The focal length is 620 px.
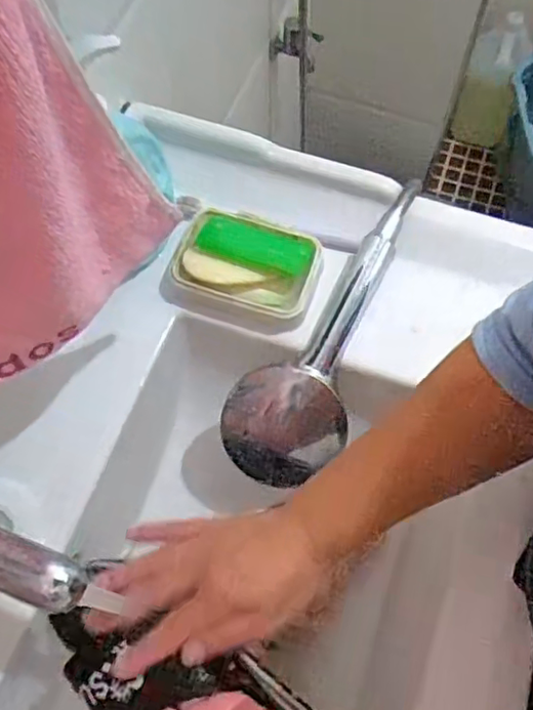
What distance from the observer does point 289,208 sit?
60.3 centimetres

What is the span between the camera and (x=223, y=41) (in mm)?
1081

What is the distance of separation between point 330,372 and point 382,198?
0.571ft

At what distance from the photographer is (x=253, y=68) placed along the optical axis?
3.755 ft

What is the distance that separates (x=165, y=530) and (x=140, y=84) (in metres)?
1.019

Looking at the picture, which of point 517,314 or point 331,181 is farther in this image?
point 331,181

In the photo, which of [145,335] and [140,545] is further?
[145,335]

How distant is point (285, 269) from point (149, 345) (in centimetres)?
14.5

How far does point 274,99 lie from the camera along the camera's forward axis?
1235 mm

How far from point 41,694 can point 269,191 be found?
476 mm

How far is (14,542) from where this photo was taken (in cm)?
38.0

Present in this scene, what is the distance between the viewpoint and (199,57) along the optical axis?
113.3cm

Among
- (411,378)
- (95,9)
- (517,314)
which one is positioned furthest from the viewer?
(95,9)

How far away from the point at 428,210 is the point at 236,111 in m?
0.830

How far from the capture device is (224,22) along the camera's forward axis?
1.031 meters

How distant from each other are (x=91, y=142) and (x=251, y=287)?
22.4cm

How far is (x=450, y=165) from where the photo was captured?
1.587 metres

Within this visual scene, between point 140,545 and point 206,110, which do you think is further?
point 206,110

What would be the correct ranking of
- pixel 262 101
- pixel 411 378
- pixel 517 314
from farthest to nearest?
pixel 262 101
pixel 411 378
pixel 517 314

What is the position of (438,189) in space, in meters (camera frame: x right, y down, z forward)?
(0.448, -0.434, 1.593)

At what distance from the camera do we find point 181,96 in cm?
124.6

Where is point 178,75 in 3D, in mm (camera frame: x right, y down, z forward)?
(-171, -545, 1189)

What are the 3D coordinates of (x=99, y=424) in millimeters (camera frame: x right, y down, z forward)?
(-146, 61, 550)
